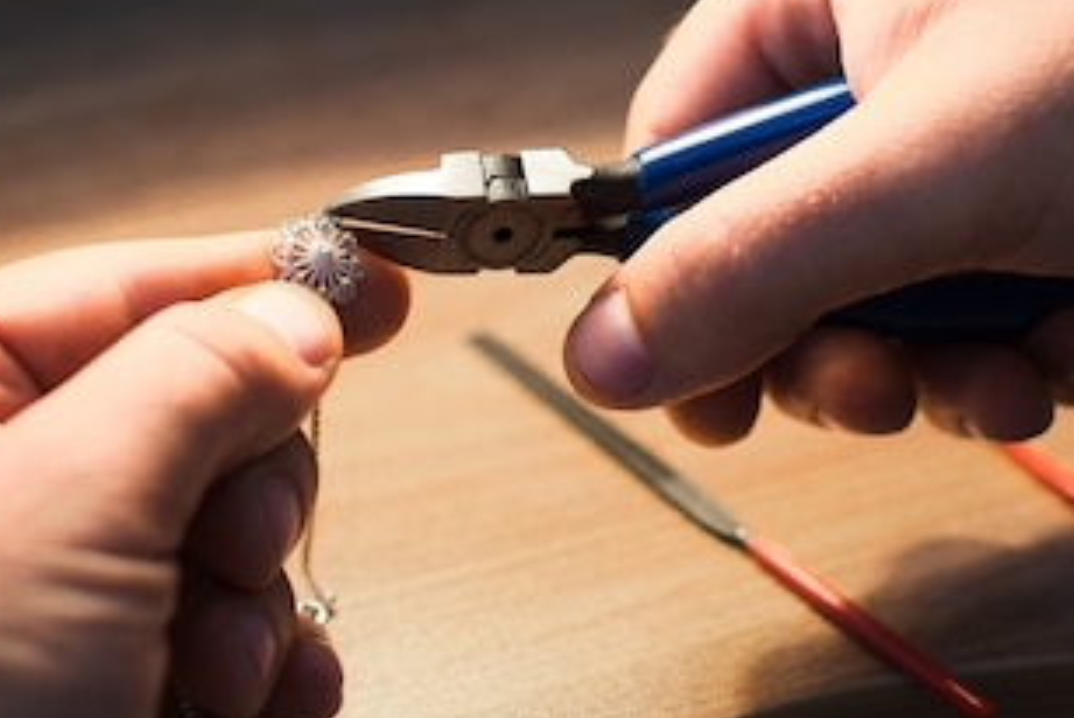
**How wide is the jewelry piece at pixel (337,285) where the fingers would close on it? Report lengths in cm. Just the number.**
1.2

